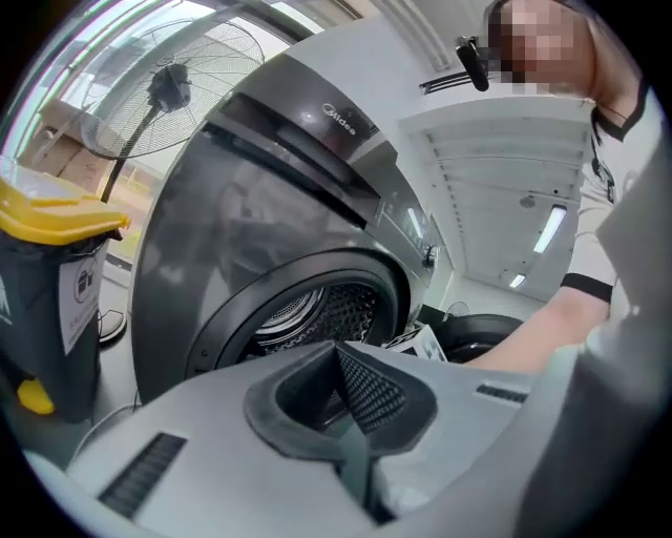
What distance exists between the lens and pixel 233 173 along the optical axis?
0.112 m

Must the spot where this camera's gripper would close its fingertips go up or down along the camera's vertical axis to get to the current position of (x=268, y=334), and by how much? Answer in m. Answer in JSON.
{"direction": "down", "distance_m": 0.286}

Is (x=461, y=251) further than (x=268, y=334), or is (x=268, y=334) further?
(x=461, y=251)

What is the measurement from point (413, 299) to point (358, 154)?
35.9 cm

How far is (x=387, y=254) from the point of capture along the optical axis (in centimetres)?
26.0

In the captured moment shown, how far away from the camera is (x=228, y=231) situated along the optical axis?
0.406 ft

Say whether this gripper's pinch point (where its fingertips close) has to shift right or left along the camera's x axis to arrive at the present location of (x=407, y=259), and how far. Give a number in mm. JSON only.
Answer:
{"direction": "right", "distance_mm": 142}

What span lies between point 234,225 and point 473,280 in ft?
21.936

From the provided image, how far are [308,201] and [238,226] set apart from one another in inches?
2.95

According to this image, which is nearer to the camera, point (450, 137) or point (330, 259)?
point (330, 259)

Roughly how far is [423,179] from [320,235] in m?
2.277

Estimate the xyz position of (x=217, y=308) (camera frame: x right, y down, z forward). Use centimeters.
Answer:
(-11.5, 4.2, 13.3)

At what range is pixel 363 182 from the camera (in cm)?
17.7

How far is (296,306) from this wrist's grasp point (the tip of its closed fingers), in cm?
68.4

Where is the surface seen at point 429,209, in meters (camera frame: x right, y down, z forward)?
(1.401, -0.831, 2.058)

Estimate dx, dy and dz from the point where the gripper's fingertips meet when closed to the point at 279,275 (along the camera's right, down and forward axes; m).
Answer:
(-0.068, -0.043, 0.059)

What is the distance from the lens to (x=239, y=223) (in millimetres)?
128

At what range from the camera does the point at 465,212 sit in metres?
2.400

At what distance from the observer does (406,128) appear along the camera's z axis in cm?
133.1

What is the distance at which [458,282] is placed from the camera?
4691 mm

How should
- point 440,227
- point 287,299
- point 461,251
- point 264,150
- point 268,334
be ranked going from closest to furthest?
point 264,150
point 287,299
point 268,334
point 440,227
point 461,251

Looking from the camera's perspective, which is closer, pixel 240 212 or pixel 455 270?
pixel 240 212

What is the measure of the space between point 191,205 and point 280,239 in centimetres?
8.7

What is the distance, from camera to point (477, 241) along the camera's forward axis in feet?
9.665

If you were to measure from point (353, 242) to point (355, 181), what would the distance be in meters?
0.079

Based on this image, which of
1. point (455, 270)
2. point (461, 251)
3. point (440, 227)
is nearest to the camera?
point (440, 227)

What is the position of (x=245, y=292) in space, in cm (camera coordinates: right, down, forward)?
(-9.1, 2.7, 14.8)
